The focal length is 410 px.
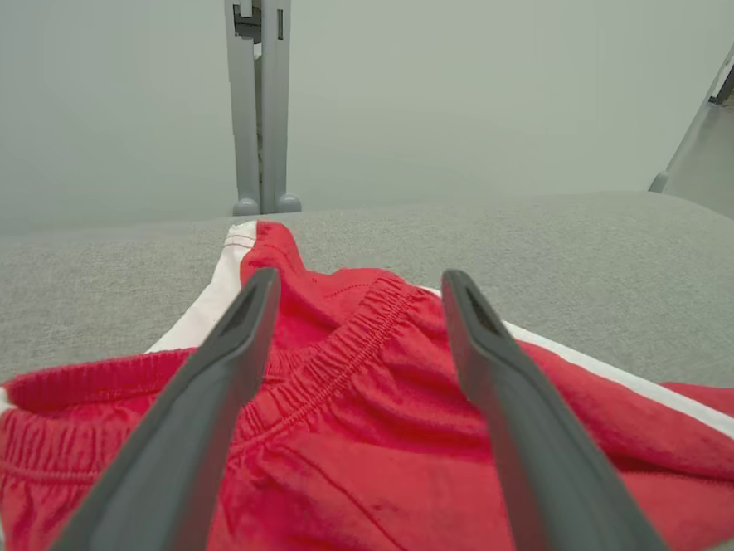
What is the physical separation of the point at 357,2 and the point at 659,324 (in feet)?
1.670

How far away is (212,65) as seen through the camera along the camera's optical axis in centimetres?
49.8

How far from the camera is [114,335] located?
208mm

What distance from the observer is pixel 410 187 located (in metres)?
0.731

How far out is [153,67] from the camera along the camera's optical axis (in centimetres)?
47.3

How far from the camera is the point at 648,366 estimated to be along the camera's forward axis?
247mm

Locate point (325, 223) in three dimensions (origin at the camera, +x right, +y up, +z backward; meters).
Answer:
(-0.035, 0.044, -0.343)

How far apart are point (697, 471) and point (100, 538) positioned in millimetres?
221

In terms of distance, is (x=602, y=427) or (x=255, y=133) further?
(x=255, y=133)

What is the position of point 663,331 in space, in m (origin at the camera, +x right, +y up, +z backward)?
(0.198, -0.037, -0.276)

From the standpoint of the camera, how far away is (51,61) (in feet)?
1.401

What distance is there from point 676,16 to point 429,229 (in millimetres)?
784

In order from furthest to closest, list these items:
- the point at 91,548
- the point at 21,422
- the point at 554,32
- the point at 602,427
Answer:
the point at 554,32
the point at 602,427
the point at 21,422
the point at 91,548

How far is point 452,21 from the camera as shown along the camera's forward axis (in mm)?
584

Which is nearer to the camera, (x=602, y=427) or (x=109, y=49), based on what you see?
(x=602, y=427)

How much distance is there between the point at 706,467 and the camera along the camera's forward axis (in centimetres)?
17.3

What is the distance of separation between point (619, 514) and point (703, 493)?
167 millimetres

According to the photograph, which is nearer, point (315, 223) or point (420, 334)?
point (420, 334)

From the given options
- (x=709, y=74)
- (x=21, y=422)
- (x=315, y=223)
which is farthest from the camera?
(x=709, y=74)

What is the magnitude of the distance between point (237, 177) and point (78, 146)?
0.679 ft

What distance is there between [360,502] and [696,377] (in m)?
0.222

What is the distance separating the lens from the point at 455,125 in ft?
2.265

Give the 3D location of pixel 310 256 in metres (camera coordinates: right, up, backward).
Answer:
(-0.041, 0.014, -0.293)
